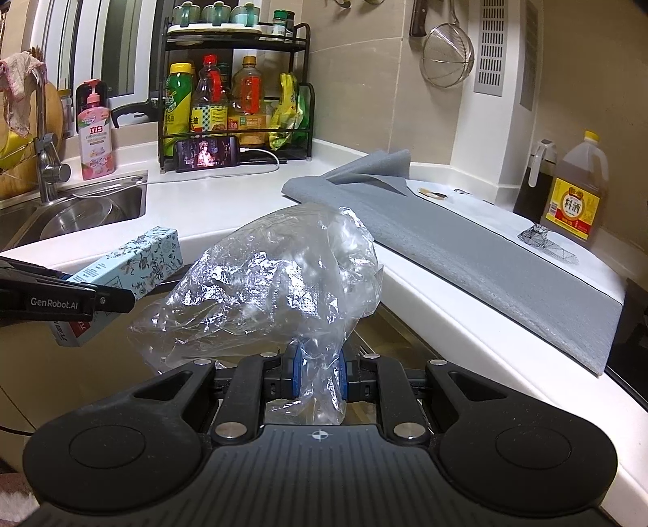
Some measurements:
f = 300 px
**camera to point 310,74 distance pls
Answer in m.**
The camera is 0.753 metres from point 310,74.

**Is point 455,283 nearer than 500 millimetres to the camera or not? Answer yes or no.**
Yes

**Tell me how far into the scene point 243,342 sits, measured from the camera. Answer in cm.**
Depth: 12.3 centimetres.

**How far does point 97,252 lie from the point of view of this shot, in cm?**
About 30.4 centimetres.

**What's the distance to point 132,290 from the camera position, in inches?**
About 8.4 inches.

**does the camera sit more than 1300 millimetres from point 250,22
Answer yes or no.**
No

